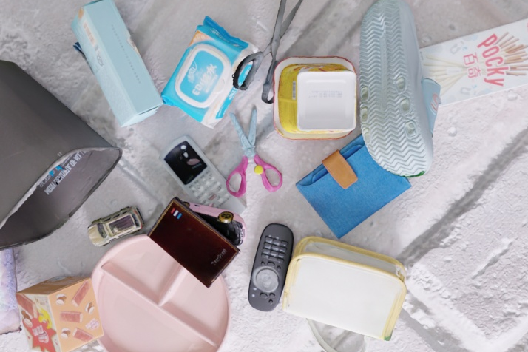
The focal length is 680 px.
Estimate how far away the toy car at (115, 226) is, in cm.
103.3
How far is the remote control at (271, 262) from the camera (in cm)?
100.0
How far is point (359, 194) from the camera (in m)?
0.939
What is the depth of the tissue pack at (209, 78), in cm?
96.2
